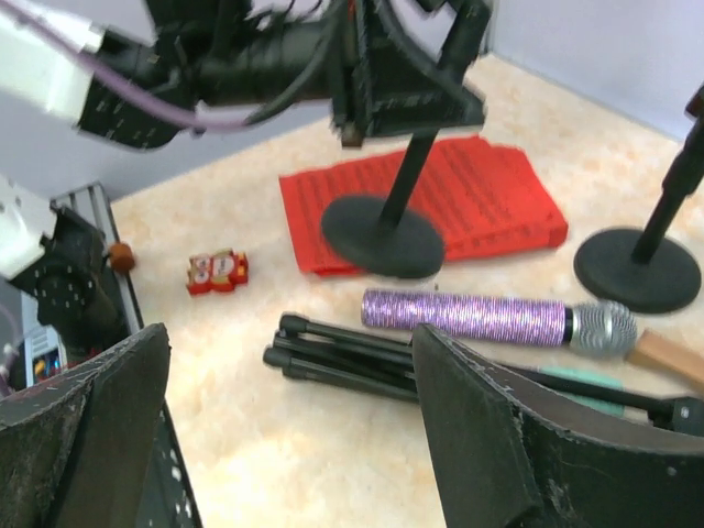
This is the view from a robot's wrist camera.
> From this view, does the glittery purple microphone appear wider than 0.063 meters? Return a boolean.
false
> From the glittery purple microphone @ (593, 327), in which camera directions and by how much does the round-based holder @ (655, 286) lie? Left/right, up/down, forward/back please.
right by 0.090 meters / up by 0.033 meters / forward by 0.048 meters
